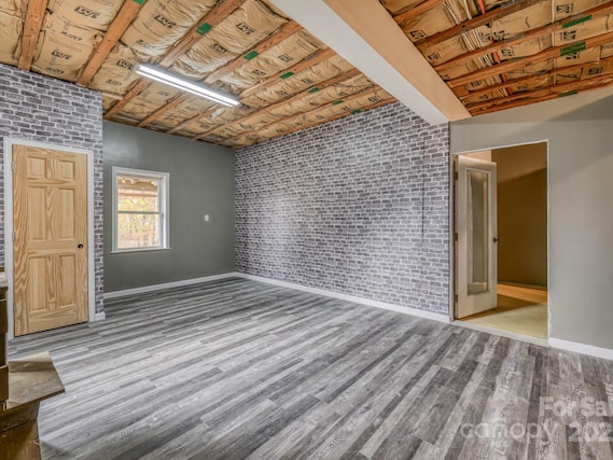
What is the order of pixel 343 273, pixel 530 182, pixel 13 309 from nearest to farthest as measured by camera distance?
pixel 13 309 → pixel 343 273 → pixel 530 182

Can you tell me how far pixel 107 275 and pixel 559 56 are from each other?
7.10 meters

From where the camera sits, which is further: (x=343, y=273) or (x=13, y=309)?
(x=343, y=273)

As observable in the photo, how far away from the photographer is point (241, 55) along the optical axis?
10.3 feet

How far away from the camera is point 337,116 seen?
5043 mm

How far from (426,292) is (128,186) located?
5.61m

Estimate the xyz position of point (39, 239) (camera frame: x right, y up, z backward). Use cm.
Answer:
(-333, -12, -360)

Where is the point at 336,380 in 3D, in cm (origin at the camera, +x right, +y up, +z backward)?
(26, -130, -249)

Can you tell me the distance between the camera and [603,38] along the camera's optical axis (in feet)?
8.99

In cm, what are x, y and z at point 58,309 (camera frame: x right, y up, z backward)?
(-320, -103, -373)

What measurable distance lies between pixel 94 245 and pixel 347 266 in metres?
3.83

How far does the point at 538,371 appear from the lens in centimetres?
266

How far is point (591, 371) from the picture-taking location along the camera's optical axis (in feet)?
8.74

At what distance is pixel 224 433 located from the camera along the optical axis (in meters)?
1.88

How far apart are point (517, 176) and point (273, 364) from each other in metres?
6.46

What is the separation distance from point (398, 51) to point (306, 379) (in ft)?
10.0

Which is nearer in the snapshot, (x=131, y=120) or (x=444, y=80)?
(x=444, y=80)

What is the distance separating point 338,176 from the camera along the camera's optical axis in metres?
5.16

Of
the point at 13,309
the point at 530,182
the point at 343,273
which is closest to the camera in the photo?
the point at 13,309

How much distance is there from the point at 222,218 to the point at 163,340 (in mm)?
3989

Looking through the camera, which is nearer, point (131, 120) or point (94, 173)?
point (94, 173)

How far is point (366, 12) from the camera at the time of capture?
7.28ft

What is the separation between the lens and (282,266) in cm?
616
